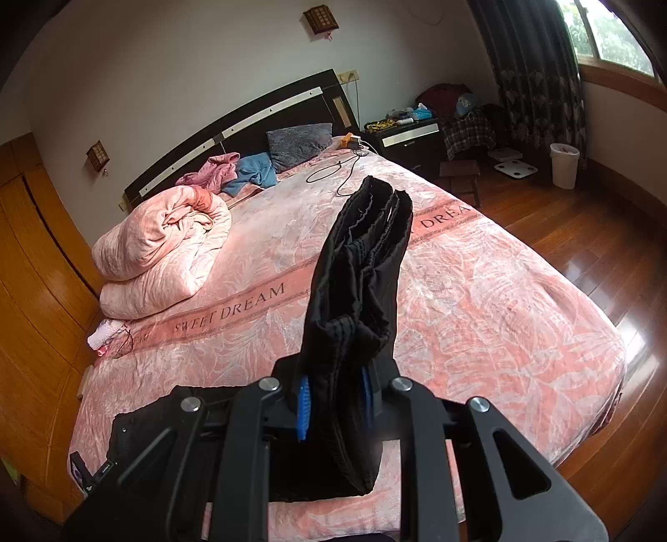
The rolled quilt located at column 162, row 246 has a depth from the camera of 76 cm.
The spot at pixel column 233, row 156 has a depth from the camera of 153 cm.
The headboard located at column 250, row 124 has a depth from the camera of 156 cm.
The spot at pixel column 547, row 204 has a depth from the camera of 111 cm.
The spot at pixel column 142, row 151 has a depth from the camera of 146 cm.
